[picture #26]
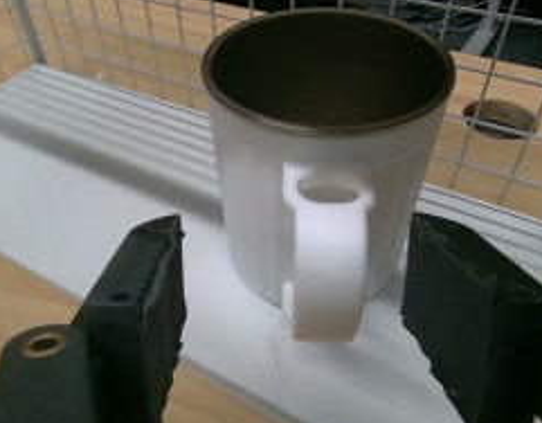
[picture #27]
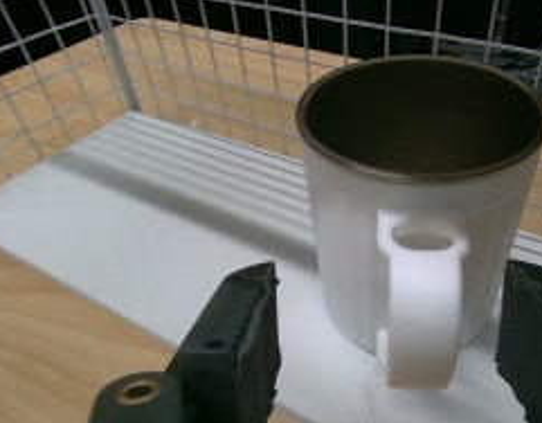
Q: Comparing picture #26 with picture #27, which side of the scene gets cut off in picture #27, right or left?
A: Right.
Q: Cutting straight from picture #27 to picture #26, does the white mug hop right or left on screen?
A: Left.
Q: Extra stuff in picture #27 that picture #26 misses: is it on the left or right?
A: Left.
